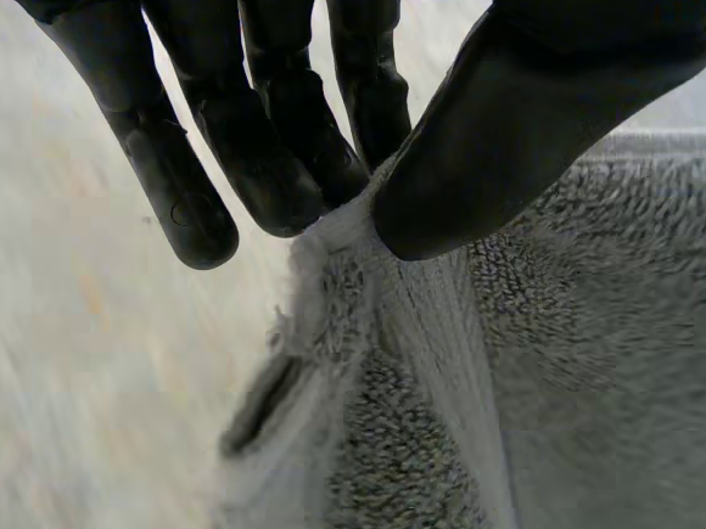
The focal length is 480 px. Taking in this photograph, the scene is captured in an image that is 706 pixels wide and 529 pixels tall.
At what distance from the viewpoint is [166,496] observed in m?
0.550

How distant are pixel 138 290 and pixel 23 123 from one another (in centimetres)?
28.2

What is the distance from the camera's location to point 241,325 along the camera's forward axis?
0.621 meters

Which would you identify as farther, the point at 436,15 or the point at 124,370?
the point at 436,15

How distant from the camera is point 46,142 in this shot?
24.81 inches

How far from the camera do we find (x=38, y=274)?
0.586 m

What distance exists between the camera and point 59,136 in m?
0.635

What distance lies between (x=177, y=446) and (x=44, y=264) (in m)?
0.282

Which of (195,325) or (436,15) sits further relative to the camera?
(436,15)

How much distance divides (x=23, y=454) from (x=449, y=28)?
902 mm

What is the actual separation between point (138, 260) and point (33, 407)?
207 millimetres

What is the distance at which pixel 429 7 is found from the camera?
0.856 meters

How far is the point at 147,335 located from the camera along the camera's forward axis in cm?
59.4

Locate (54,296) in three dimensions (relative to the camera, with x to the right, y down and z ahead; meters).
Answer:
(-0.372, 0.039, 0.584)

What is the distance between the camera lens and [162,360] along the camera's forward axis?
23.24 inches

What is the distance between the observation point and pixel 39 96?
2.110 feet

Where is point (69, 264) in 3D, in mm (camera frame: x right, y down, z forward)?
(-359, 0, 596)

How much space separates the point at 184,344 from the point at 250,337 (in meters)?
0.082

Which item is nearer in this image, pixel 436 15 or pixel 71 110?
pixel 71 110

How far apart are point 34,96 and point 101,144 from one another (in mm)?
115

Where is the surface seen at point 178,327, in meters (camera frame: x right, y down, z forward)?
(-0.223, 0.081, 0.605)
